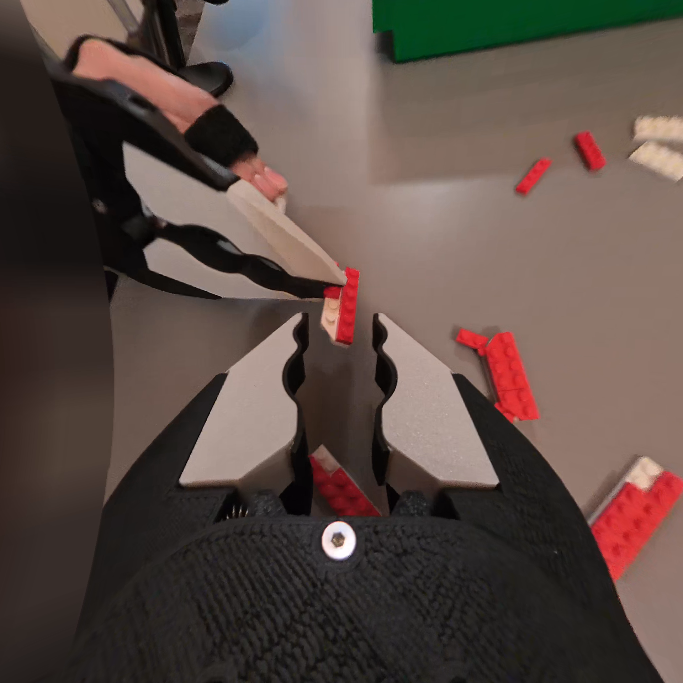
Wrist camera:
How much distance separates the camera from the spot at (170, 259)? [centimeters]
approximately 14.6cm
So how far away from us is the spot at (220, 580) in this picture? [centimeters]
approximately 4.5cm
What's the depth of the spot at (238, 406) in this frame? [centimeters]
approximately 8.2cm
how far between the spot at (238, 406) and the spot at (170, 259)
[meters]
approximately 0.105m
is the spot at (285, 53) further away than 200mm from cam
yes
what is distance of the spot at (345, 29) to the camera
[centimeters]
approximately 30.6cm
